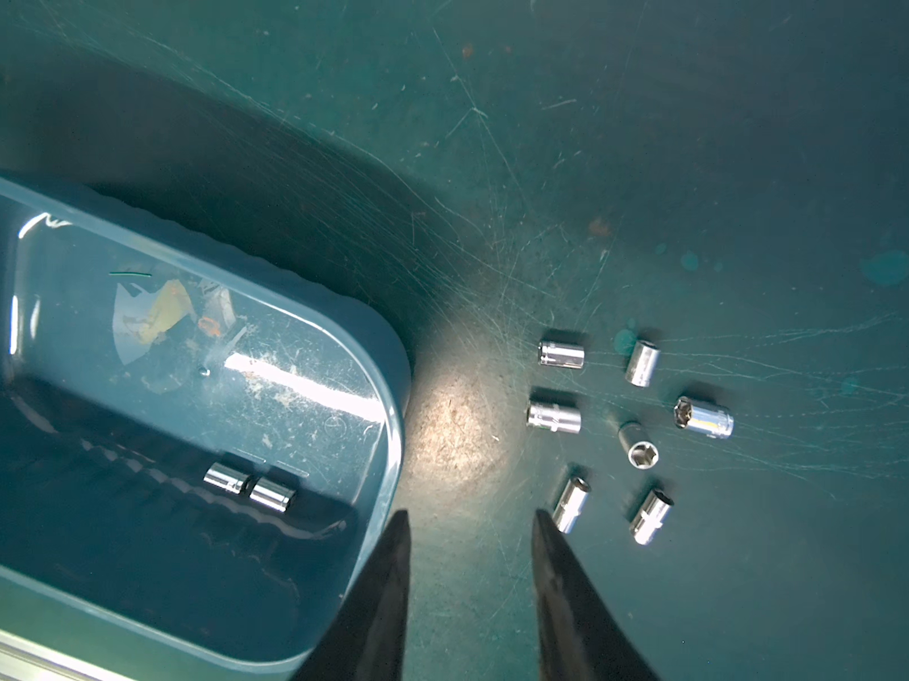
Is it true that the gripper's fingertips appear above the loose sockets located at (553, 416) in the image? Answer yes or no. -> No.
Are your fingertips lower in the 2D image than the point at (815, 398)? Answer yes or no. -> Yes.
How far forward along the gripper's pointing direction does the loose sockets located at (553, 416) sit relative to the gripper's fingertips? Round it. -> Estimated 4 inches.
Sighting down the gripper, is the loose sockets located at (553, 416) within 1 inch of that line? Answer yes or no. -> no
